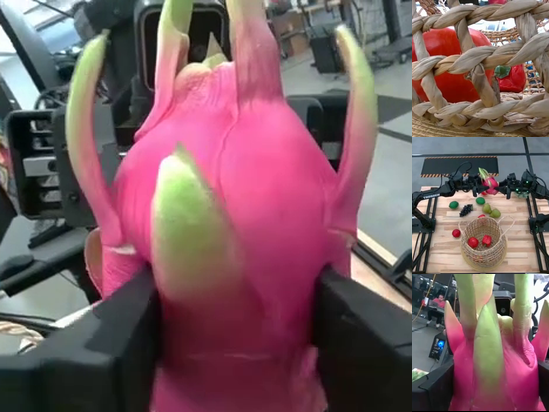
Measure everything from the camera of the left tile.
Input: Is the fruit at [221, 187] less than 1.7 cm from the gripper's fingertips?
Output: no
